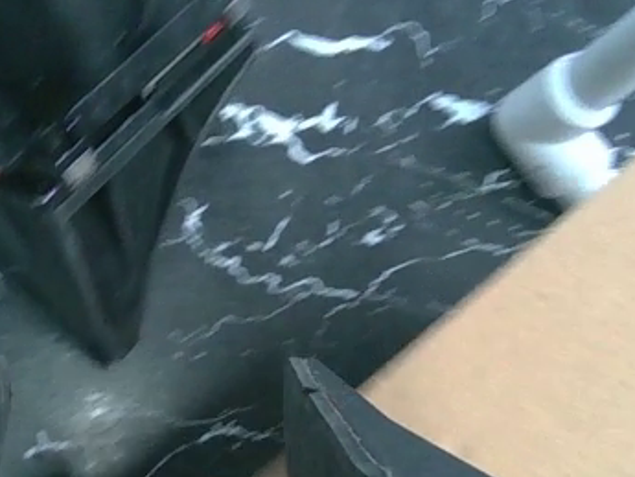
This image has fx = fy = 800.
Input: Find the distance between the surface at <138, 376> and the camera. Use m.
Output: 0.297
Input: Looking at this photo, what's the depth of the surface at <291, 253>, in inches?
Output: 13.3
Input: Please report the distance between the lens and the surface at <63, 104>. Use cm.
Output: 22.0
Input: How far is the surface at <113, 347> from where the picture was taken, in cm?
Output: 27.5
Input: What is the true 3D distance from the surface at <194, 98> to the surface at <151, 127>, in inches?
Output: 1.0
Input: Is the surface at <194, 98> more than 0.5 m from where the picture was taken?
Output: no
